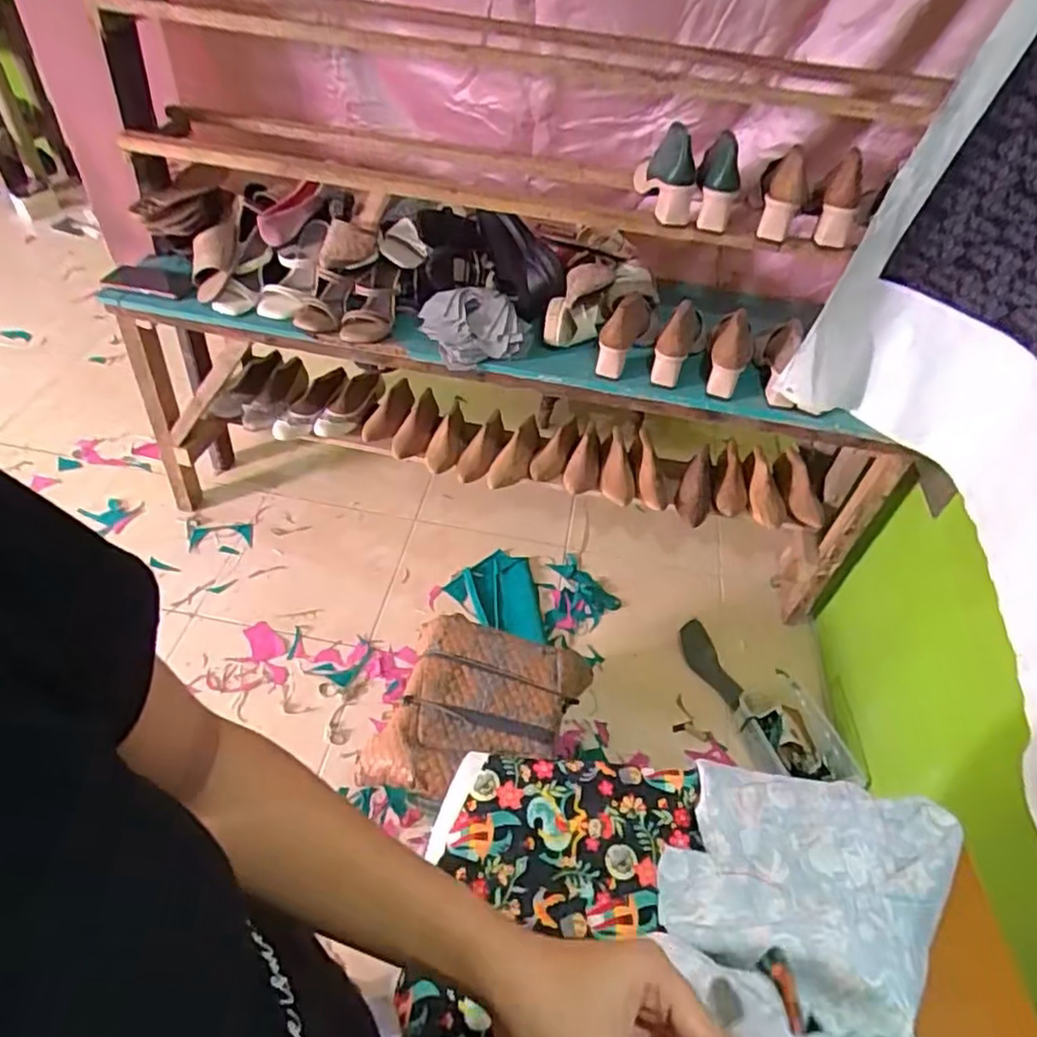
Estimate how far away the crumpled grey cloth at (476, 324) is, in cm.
127.8
